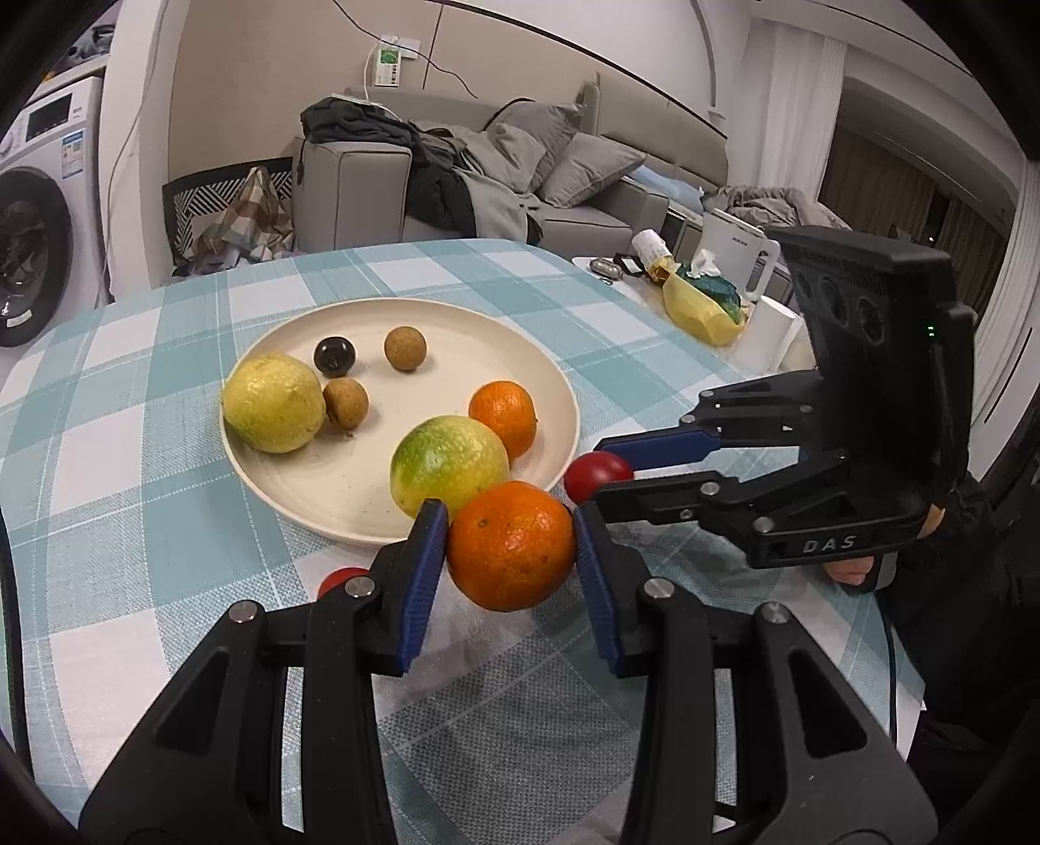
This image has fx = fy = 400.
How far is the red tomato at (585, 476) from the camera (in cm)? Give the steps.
Physical size ~ 2.9 cm
Edges: (565, 487), (623, 459)
Size in pixels = sqrt((623 - 565)**2 + (487 - 459)**2) = 64 px
Distance from the camera = focal length * physical size / size in pixels = 400 * 2.9 / 64 = 18.1 cm
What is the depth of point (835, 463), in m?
0.11
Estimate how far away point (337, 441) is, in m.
0.20
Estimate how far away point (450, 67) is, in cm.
120.9
